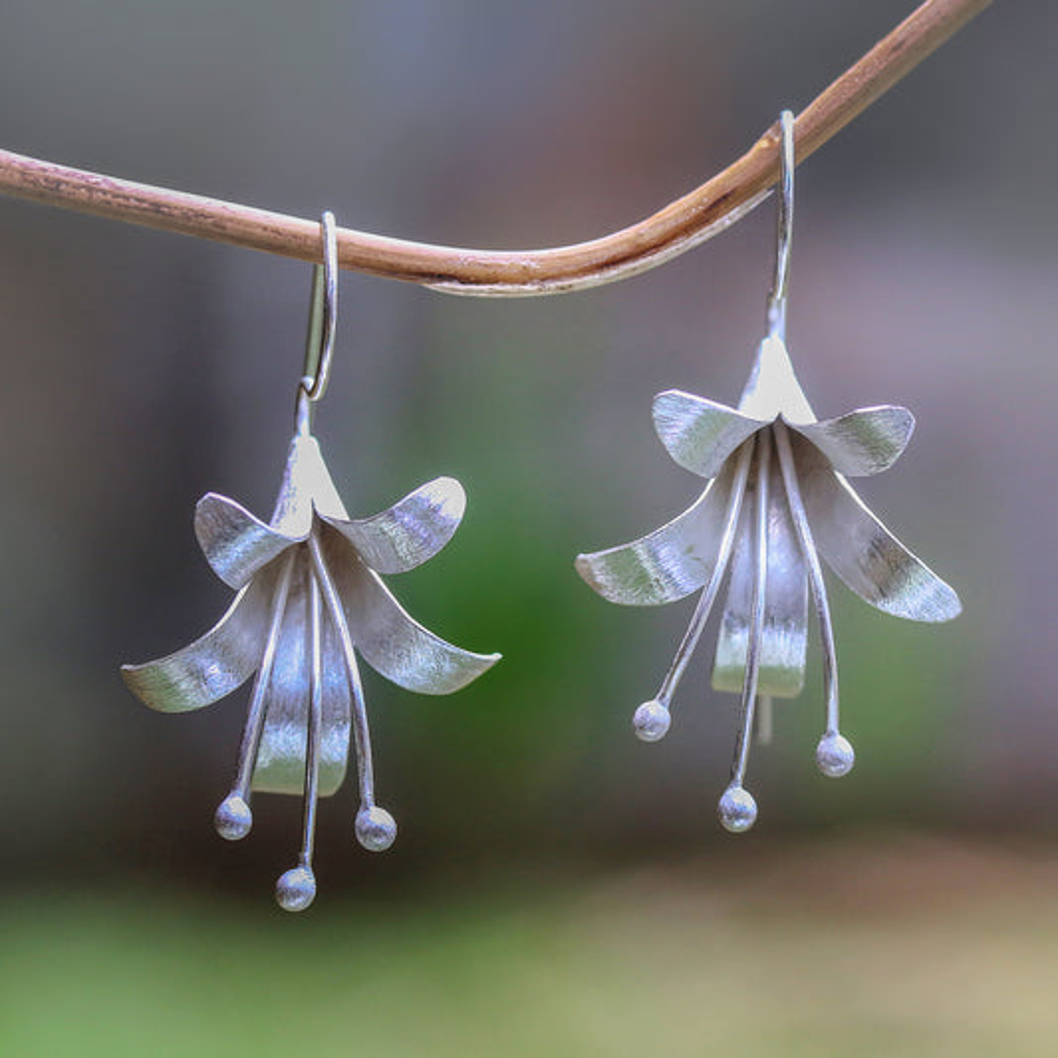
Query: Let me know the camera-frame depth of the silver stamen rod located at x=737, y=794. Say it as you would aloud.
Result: Four inches.
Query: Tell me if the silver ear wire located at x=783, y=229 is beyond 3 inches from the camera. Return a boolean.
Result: True
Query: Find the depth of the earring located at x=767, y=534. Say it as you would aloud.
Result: Four inches.
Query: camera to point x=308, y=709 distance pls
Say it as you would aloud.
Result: Four inches.
